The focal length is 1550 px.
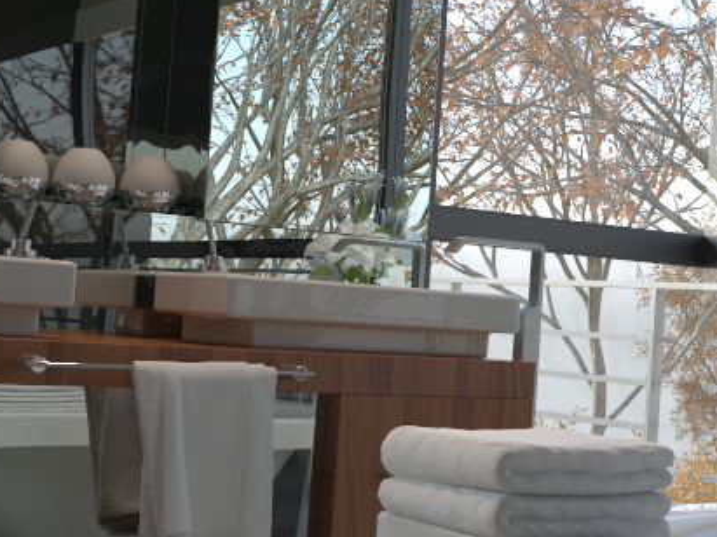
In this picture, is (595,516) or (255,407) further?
(255,407)

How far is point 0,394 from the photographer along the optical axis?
2.90 metres

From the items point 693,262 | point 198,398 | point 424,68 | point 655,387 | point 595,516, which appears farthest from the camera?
point 655,387

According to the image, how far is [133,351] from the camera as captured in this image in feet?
9.77

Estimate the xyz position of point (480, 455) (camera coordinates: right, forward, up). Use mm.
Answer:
(161, 2034, -247)

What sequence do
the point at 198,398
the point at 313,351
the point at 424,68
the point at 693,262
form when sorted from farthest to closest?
the point at 693,262
the point at 424,68
the point at 313,351
the point at 198,398

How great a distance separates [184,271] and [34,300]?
64 cm

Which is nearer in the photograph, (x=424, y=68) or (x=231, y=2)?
(x=231, y=2)

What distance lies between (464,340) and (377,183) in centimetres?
51

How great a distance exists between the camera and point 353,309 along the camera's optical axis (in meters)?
3.30

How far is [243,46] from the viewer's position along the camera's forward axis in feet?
11.8

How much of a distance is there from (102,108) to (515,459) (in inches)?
76.8

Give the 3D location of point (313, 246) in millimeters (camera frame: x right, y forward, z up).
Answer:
(-106, 3717, 52)

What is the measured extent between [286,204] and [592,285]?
6033mm

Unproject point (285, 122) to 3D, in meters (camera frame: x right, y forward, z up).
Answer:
(-0.17, 3.65, 0.34)

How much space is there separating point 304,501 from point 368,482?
0.14 metres

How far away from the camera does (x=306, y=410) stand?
3233 mm

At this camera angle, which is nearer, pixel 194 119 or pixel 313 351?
pixel 313 351

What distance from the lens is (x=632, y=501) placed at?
2.10 m

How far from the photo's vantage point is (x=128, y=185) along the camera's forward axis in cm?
354

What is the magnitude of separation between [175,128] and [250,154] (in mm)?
223

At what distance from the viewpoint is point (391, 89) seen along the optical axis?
151 inches

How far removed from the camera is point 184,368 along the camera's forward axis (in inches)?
116
